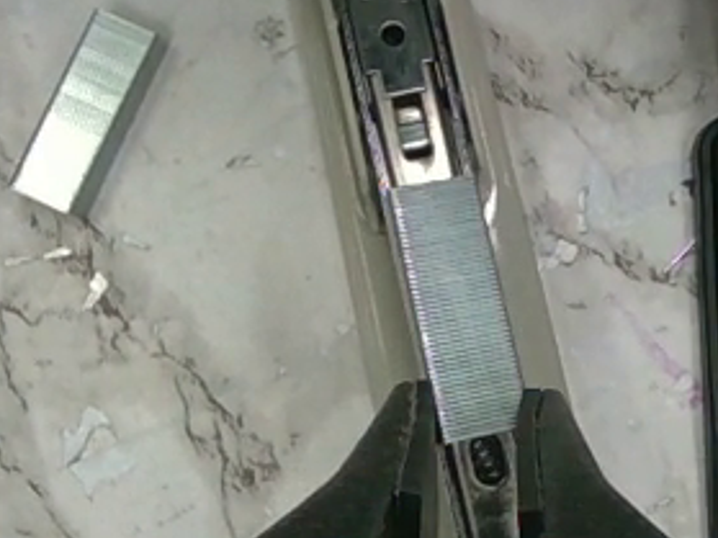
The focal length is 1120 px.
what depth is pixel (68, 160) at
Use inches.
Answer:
Around 8.3 inches
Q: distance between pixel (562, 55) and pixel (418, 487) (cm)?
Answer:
Around 12.4 centimetres
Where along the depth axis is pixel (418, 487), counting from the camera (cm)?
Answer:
Around 10.7 centimetres
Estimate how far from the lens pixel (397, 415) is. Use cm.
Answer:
Around 13.0 centimetres
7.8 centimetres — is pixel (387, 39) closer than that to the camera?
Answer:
No
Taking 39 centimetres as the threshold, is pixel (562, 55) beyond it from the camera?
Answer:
No
